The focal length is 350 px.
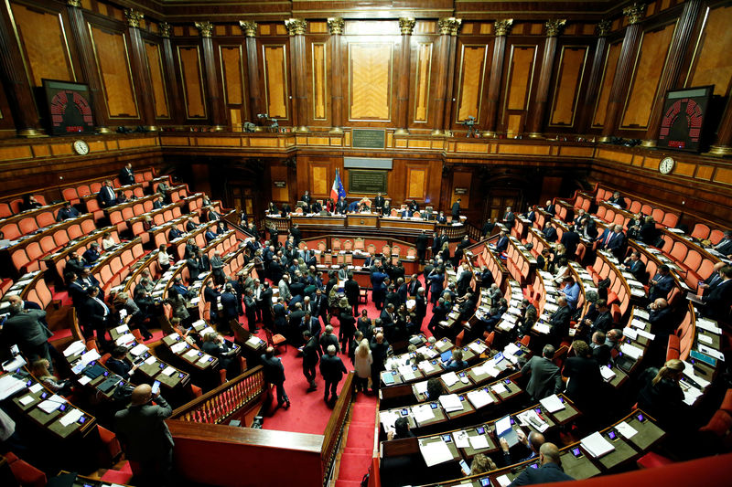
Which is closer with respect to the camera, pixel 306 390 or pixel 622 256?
pixel 306 390

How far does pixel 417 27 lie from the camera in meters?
15.2

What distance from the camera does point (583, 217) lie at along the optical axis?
409 inches

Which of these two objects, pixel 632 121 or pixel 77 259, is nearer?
pixel 77 259

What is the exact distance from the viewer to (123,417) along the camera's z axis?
340cm

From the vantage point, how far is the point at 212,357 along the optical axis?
20.2 feet

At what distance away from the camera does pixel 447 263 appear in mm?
10922

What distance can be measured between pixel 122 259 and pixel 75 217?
91.6 inches

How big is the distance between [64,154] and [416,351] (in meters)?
12.3

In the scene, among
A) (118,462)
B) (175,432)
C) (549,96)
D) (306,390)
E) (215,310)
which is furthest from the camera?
(549,96)

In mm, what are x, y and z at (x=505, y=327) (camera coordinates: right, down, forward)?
(2718, 1640, 6883)

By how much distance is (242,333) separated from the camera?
6949 mm

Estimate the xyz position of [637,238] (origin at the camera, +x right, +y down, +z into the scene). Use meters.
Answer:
(6.68, -0.14, 8.70)

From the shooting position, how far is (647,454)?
13.3 ft

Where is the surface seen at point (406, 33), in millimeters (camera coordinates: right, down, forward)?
(1749, -9042, 15180)

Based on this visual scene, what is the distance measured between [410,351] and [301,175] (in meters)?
11.6

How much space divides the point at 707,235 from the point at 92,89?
62.4 ft

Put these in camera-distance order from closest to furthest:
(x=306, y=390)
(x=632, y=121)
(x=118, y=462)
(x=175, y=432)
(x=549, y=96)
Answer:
(x=175, y=432)
(x=118, y=462)
(x=306, y=390)
(x=632, y=121)
(x=549, y=96)

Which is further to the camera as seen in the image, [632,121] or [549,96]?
[549,96]

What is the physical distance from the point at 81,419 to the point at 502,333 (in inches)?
262

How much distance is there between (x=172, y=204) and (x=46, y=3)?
7176 mm

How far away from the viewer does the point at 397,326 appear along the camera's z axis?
7305 millimetres

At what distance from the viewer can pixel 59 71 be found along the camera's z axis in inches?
460
